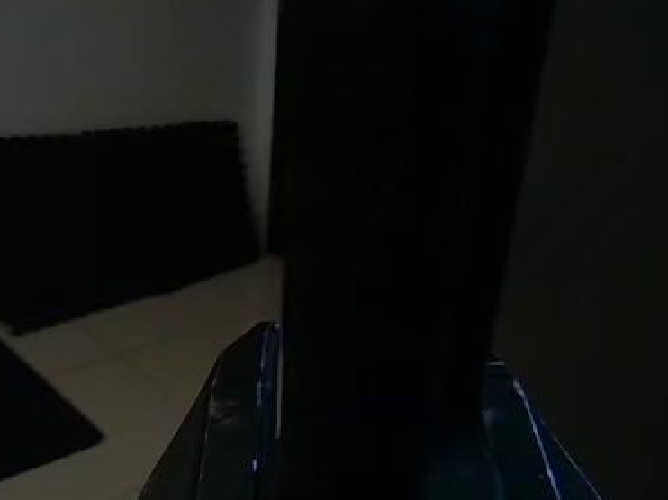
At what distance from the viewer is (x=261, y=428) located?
7.5 cm

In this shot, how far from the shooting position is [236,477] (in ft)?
0.228

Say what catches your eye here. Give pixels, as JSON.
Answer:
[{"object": "dark rounded grip", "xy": [415, 180]}]

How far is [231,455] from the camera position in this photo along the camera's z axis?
0.072m

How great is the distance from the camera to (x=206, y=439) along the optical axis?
0.241 feet
